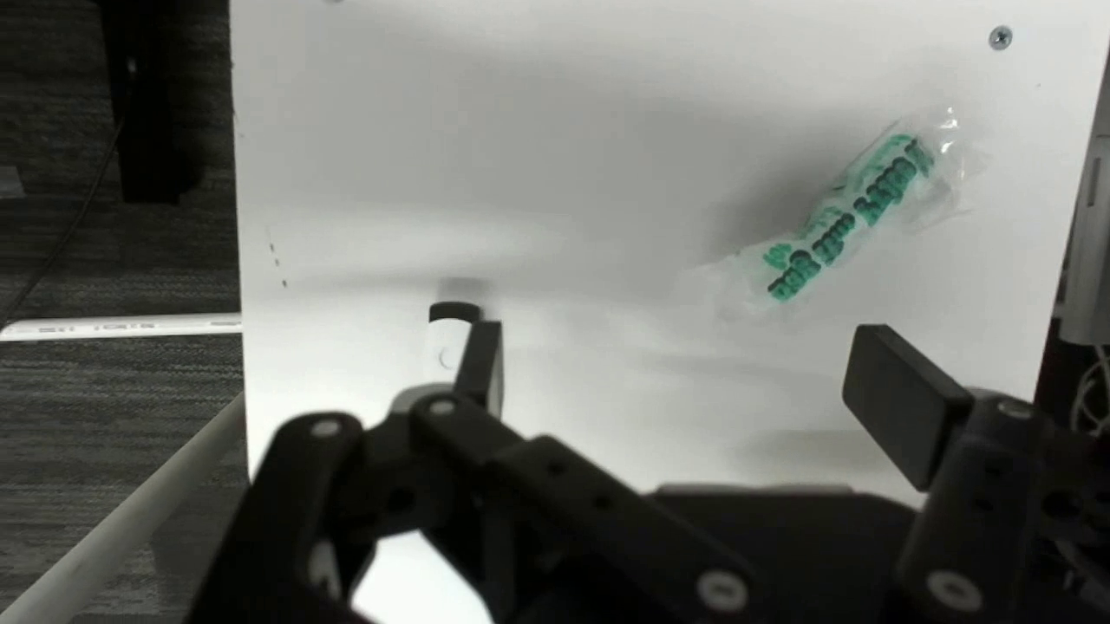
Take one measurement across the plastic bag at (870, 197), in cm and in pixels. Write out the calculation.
Physical size ≈ 10.1 cm
Endpoints: (710, 287), (964, 145)
Size in pixels = sqrt((964 - 710)^2 + (287 - 145)^2) = 291 px
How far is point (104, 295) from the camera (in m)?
1.003
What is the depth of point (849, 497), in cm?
9.4
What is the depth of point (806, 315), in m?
0.233
